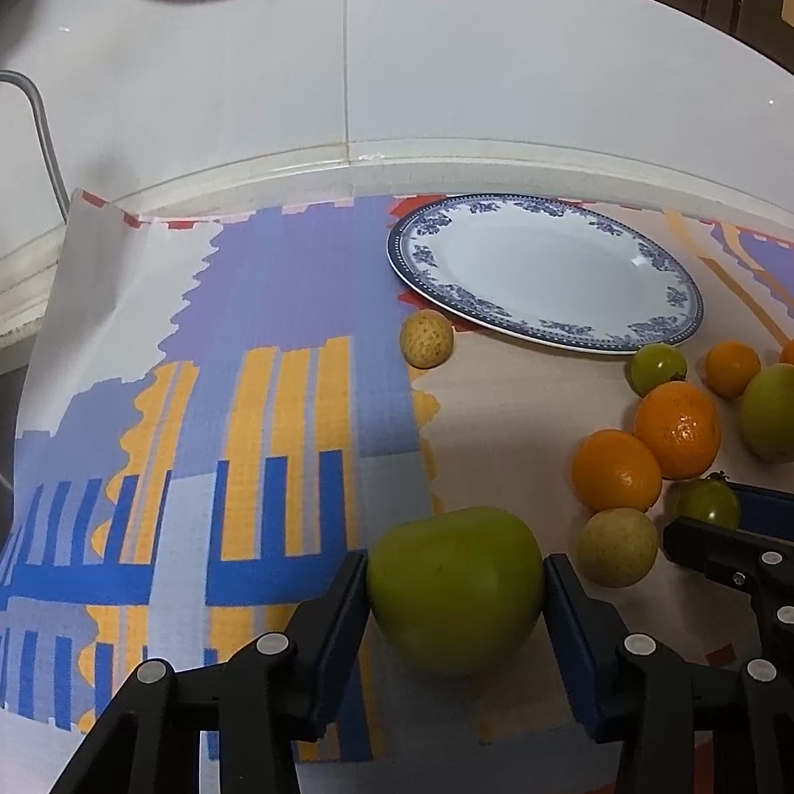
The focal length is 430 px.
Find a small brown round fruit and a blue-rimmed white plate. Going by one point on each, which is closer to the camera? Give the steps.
Small brown round fruit: pixel (426, 332), depth ≈ 18.7 cm
Blue-rimmed white plate: pixel (535, 269), depth ≈ 26.6 cm
Comparison: 18.7 < 26.6
Answer: small brown round fruit
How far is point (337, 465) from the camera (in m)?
0.167
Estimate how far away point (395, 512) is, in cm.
15.6
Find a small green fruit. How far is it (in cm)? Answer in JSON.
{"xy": [659, 363], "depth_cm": 18.5}
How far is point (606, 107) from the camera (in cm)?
27.9
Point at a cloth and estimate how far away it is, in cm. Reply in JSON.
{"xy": [225, 420], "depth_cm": 17.8}
